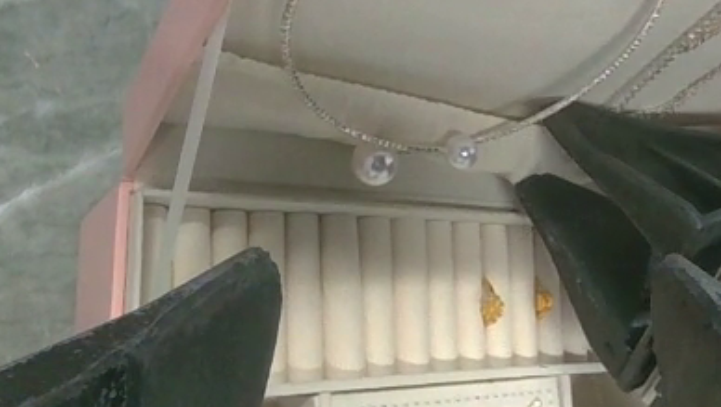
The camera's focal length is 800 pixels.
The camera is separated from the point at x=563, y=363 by 332mm.
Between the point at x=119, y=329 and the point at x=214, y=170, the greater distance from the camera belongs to the point at x=214, y=170.
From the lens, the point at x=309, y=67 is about 235mm away.
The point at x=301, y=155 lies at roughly 273mm from the camera.
